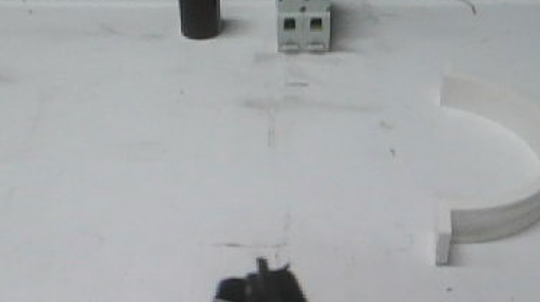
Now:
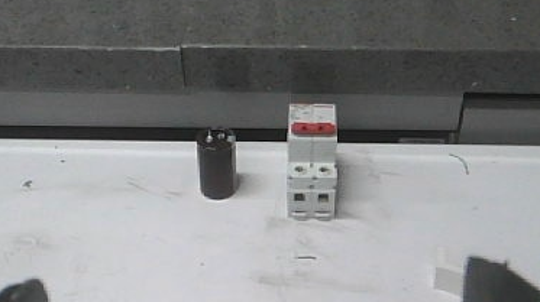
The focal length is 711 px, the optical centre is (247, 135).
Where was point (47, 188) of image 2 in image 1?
[12, 33]
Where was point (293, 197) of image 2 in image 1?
[283, 25]
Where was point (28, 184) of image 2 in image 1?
out of view
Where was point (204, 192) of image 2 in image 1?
[185, 32]
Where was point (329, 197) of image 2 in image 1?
[323, 23]
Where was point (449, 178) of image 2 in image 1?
[455, 16]
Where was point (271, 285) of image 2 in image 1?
[258, 107]
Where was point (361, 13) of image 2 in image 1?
out of view
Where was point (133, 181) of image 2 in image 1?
[108, 26]
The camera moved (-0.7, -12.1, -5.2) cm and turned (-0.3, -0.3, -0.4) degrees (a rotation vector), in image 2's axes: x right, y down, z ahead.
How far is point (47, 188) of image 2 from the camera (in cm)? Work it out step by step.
Same point in image 1: (12, 33)
Lens distortion: small
With the camera's turn undone = (12, 33) rotated by (0.3, 0.3, 0.4) degrees = (17, 28)
Shift in y = 28 - 188 = -160 px
Pixels from centre = 28 - 135 = -107 px
Depth = (focal length × move down - pixels from centre × move ahead) / shift = (711 × (-12.1) - (-107) × (-5.2)) / (-160) = (-8603.1 - 556.4) / (-160) = -9159.5 / (-160) = 57.2 cm
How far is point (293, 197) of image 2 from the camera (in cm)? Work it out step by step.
Same point in image 1: (283, 25)
Lens distortion: small
With the camera's turn undone = (283, 25) rotated by (0.3, 0.3, 0.4) degrees = (288, 21)
Shift in y = 21 - 197 = -176 px
Pixels from centre = 21 - 135 = -114 px
Depth = (focal length × move down - pixels from centre × move ahead) / shift = (711 × (-12.1) - (-114) × (-5.2)) / (-176) = (-8603.1 - 592.8) / (-176) = -9195.9 / (-176) = 52.2 cm
